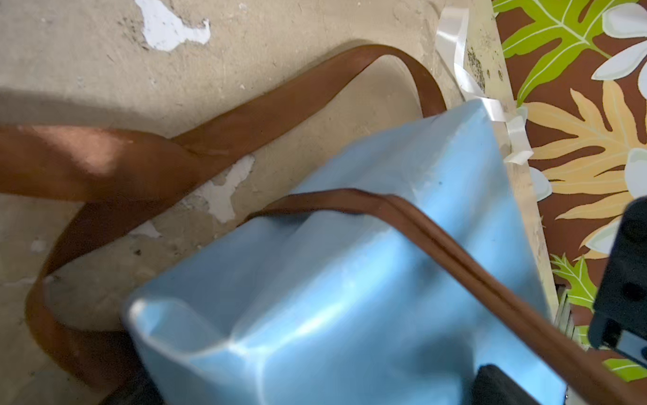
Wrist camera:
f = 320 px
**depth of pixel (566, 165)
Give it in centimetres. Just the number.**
54.6

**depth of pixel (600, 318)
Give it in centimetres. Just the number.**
13.3

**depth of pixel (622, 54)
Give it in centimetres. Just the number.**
47.1

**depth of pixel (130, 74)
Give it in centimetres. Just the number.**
11.8

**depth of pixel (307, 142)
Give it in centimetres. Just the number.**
17.6

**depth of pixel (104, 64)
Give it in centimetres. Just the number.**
11.2

